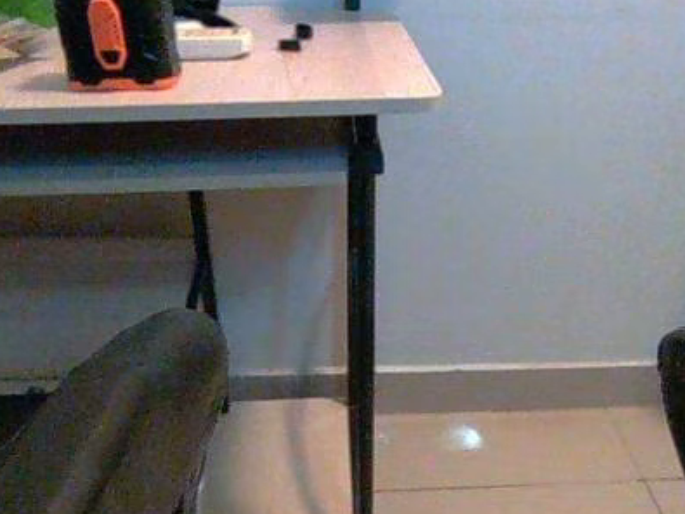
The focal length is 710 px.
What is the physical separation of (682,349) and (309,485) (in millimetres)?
965

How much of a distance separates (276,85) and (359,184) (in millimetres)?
161

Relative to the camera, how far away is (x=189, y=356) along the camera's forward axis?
8.8cm

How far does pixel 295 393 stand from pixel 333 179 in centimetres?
64.8

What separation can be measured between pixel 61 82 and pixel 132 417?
1.899 ft

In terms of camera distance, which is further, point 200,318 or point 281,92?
point 281,92

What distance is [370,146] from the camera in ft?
2.04

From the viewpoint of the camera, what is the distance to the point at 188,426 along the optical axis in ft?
0.28

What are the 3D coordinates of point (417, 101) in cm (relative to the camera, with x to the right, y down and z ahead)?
(5.8, -11.8, 54.3)

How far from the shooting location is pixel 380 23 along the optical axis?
0.81 m

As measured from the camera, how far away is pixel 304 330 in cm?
112.2

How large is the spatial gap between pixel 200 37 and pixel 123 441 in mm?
629

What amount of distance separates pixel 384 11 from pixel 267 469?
653 mm

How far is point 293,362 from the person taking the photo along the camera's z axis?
1.15 metres

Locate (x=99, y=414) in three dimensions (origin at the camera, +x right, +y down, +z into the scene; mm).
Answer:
(-24, 16, 70)

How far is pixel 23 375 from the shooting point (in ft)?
2.56

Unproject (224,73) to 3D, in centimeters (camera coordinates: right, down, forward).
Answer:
(-9.8, -15.3, 60.7)

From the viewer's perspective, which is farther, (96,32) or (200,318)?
(96,32)

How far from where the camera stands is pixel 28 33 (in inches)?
24.89

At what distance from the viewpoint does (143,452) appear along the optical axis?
0.07 meters
